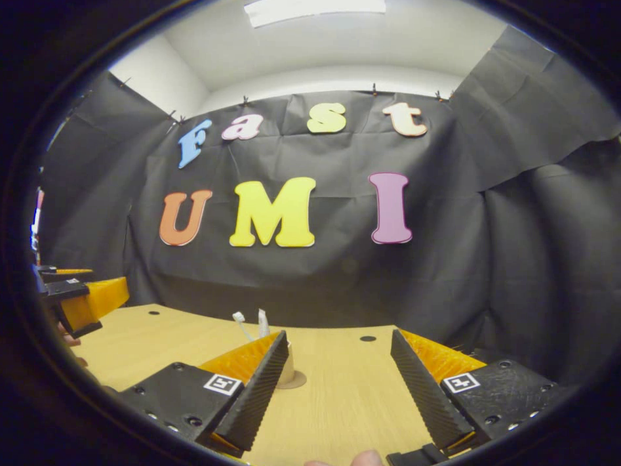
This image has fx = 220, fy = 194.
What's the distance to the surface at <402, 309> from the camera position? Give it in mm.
685 mm.
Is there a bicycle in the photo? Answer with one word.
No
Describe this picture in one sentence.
A wide-angle view shows black and orange gripper jaws over a light wooden table, with colourful letters spelling "Fast UMI" on a black cloth backdrop.
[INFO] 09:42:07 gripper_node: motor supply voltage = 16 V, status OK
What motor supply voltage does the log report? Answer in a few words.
16 V
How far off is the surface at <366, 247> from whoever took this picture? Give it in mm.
739 mm.
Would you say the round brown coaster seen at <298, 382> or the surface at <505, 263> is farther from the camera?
The surface at <505, 263>.
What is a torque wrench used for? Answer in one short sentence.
It tightens a bolt or nut to a set amount of torque.
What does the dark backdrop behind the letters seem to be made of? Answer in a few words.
Black fabric or cloth
